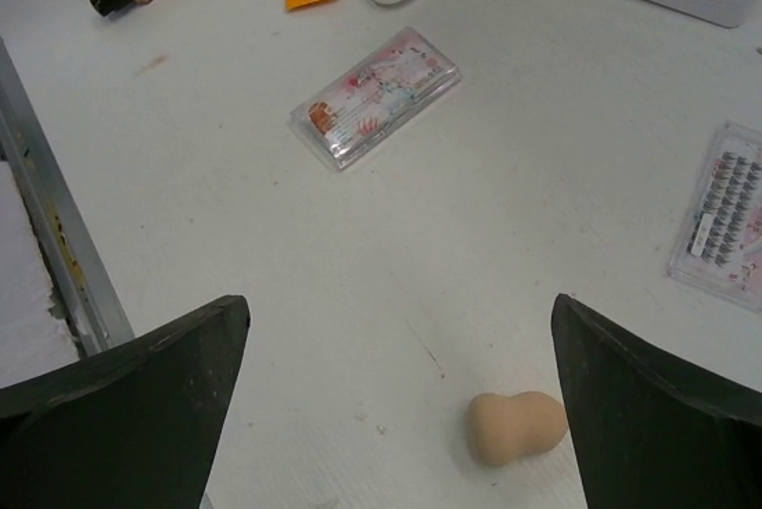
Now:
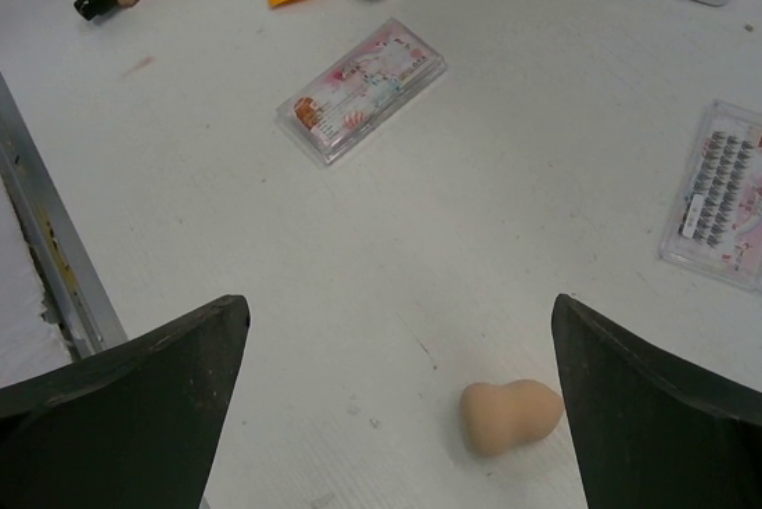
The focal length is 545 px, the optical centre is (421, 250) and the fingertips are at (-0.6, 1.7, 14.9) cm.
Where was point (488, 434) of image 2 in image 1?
[495, 444]
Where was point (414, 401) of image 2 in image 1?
[421, 409]
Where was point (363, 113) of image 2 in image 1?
[377, 120]
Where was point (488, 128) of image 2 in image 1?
[501, 139]
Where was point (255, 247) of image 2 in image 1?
[265, 249]
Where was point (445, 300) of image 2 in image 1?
[454, 309]
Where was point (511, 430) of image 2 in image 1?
[518, 441]
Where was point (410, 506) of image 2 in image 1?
out of view
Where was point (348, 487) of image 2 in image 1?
[353, 492]
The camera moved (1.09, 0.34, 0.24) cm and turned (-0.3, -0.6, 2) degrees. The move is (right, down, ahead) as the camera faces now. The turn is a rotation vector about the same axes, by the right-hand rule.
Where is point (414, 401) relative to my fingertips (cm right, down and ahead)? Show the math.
Same point in image 1: (421, 409)
Lens distortion: small
With the camera's turn undone = (421, 409) rotated by (0.3, 0.6, -2) degrees = (432, 406)
Parallax in x = 432 − 414 = 18 px
Pixels from centre = 432 − 421 = 11 px
Depth = (focal length × move right − pixels from centre × move ahead) / parallax = (545 × 1.09 − 11 × 0.24) / 18 = (594.05 − 2.64) / 18 = 591.41 / 18 = 32.9 cm
Right of the camera = (x − centre x) × depth / focal length = (414 − 421) × 32.9 / 545 = -0.4 cm
Down from the camera = (y − centre y) × depth / focal length = (401 − 250) × 32.9 / 545 = 9.1 cm
Offset = (right, down, depth) − fingertips = (-0.4, 9.1, 32.9) − (-0.6, 1.7, 14.9) = (0.2, 7.4, 18.0) cm
Between the fingers? no
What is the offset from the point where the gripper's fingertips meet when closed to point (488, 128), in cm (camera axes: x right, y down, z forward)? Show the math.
Same point in image 1: (501, 139)
Lens distortion: small
With the camera's turn undone = (501, 139) rotated by (0.3, 0.6, -2) degrees = (503, 133)
Parallax in x = 503 − 488 = 15 px
Pixels from centre = 503 − 421 = 82 px
Depth = (focal length × move right − pixels from centre × move ahead) / parallax = (545 × 1.09 − 82 × 0.24) / 15 = (594.05 − 19.68) / 15 = 574.37 / 15 = 38.3 cm
Right of the camera = (x − centre x) × depth / focal length = (488 − 421) × 38.3 / 545 = 4.7 cm
Down from the camera = (y − centre y) × depth / focal length = (128 − 250) × 38.3 / 545 = -8.6 cm
Offset = (right, down, depth) − fingertips = (4.7, -8.6, 38.3) − (-0.6, 1.7, 14.9) = (5.3, -10.3, 23.4) cm
Between the fingers? no
